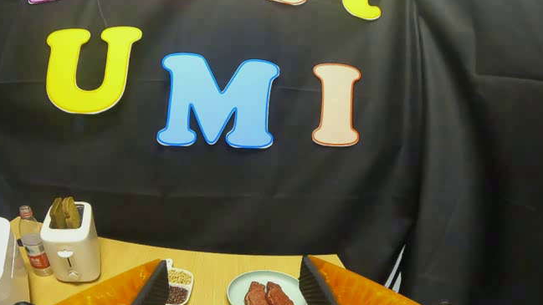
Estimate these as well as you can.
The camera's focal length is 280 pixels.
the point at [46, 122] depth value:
25.1 in.
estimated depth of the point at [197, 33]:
29.2 in.
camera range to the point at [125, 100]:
27.9 in.
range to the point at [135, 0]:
26.1 in.
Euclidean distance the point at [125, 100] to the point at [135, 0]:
15.4 in.
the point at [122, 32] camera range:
26.1 in.
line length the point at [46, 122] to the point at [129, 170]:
13.6 in.
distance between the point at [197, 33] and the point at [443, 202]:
38.8 in.
